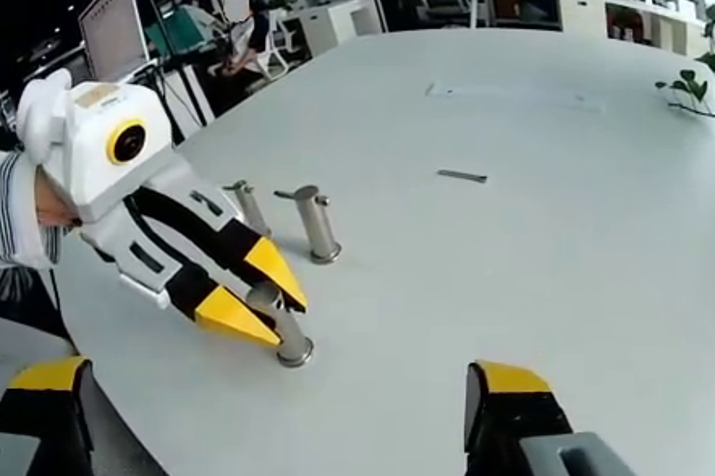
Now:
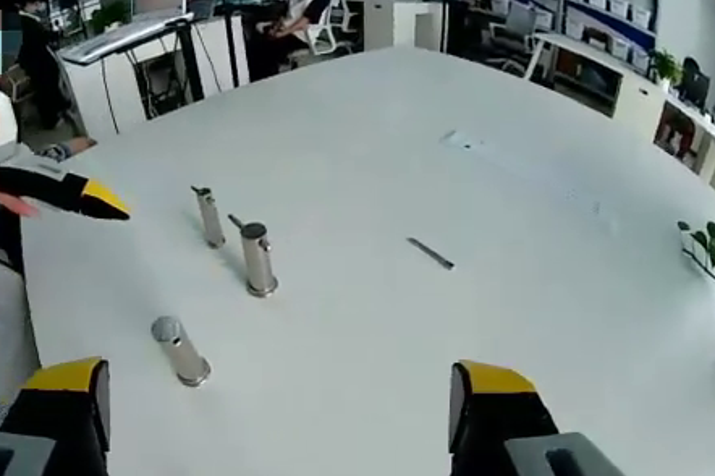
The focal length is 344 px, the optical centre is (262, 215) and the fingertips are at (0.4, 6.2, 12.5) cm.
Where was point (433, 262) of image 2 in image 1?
[467, 182]
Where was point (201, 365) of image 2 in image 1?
[304, 342]
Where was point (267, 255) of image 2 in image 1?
[325, 212]
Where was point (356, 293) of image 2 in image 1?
[415, 227]
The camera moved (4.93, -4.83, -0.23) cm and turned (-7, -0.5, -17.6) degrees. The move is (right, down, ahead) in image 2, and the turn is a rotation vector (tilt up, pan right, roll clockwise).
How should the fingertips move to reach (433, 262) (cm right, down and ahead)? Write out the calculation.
Match in image 1: (467, 182)
Lens distortion: significant, but it mostly cancels in the depth
With the camera's turn undone = (467, 182) rotated by (7, 0.5, 17.6) degrees = (480, 205)
Parallax in y = 205 - 262 = -57 px
Pixels from centre = 205 - 215 = -10 px
Depth = (focal length · move down - pixels from centre · move ahead) / parallax = (344 · (-4.83) - (-10) · (-0.23)) / (-57) = (-1661.52 - 2.3) / (-57) = -1663.82 / (-57) = 29.2 cm
Right of the camera ≈ 16.1 cm
Down from the camera ≈ 4.4 cm
Offset = (right, down, depth) - fingertips = (16.1, 4.4, 29.2) - (0.4, 6.2, 12.5) = (15.7, -1.8, 16.7) cm
Would the fingertips close on that exact spot? no
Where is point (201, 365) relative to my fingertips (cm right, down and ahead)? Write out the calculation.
Match in image 1: (304, 342)
Lens distortion: too large to triangulate
Depth ≈ 22.4 cm
Right of the camera ≈ -4.3 cm
Down from the camera ≈ 10.6 cm
Offset = (right, down, depth) - fingertips = (-4.3, 10.6, 22.4) - (0.4, 6.2, 12.5) = (-4.7, 4.4, 9.9) cm
Would the fingertips close on that exact spot? no
